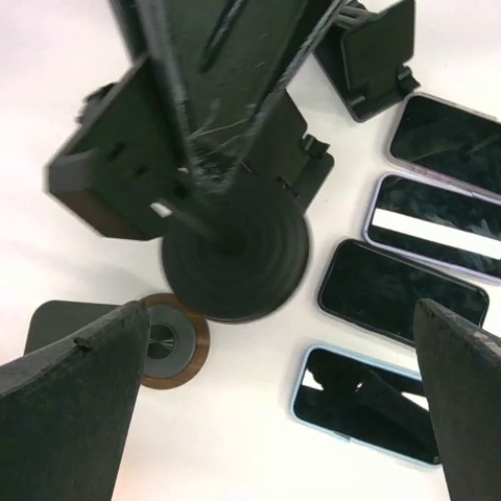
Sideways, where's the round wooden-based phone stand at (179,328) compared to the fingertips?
Probably 10 centimetres to the left.
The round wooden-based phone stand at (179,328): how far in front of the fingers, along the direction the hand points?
Something like 14 centimetres.
